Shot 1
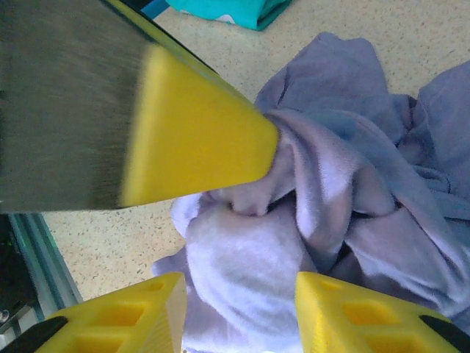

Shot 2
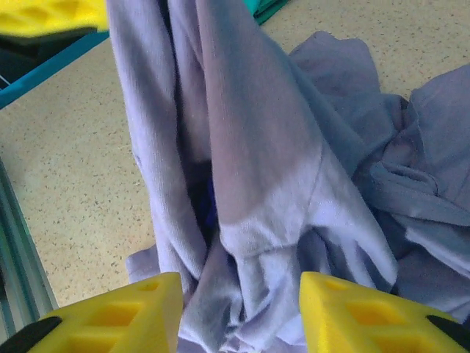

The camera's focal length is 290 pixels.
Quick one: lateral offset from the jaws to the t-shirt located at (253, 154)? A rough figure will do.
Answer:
right by 4 millimeters
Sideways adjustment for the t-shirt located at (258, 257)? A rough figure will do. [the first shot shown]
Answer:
right by 6 millimeters
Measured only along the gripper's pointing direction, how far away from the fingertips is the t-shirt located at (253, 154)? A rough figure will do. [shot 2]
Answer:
~20 millimeters
